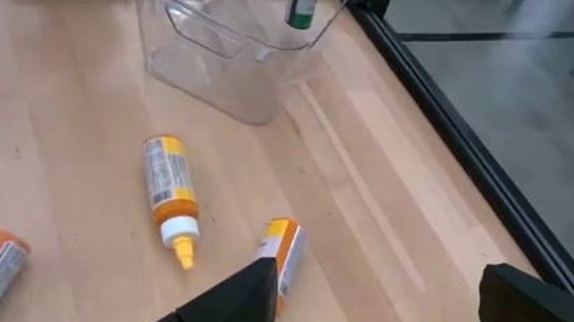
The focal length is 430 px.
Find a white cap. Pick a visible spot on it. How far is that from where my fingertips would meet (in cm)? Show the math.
Where the fingertips would meet: at (383, 275), depth ~ 10.9 cm
White cap: at (182, 225), depth ~ 32.8 cm
Forward = object depth - fingertip depth = 32.8 - 10.9 = 21.9 cm
Right of the fingertips ~ -13.2 cm
Down from the fingertips ~ -0.1 cm
Straight-line distance = sqrt(forward**2 + right**2 + down**2) = sqrt(21.9**2 + (-13.2)**2 + (-0.1)**2) = 25.6 cm
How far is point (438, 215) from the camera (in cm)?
47.5
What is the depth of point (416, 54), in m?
2.31
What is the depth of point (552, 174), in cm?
212.2
